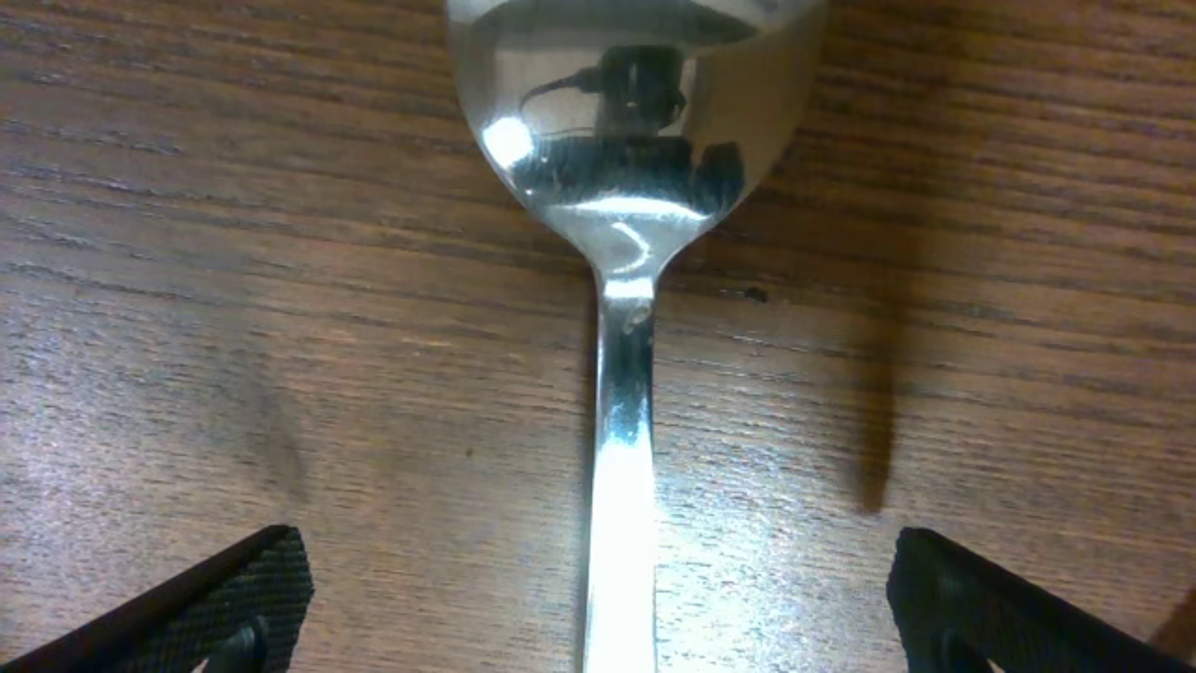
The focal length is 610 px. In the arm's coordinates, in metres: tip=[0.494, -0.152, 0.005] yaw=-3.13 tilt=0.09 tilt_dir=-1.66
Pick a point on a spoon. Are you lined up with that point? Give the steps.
Spoon: pixel (632, 96)
Going straight down, the gripper lands at: (591, 523)
Error right in the image ≈ 0.005 m
Error up in the image ≈ 0.067 m
Image right, in the arm's axes = (cos(yaw), sin(yaw)) = (cos(-3.13), sin(-3.13)) = (-1.000, -0.012)
Image up, in the arm's axes = (-sin(yaw), cos(yaw)) = (0.012, -1.000)
Move = error right · image right + error up · image up = 0.005 · (-1.000, -0.012) + 0.067 · (0.012, -1.000) = (-0.004, -0.067) m
Goal = tip + move = (0.494, -0.152) + (-0.004, -0.067) = (0.490, -0.219) m
Distance to move = √((-0.004)² + (-0.067)²) = 0.067 m
Lined up (within 0.02 m)? 0.067 ≥ 0.02, so no
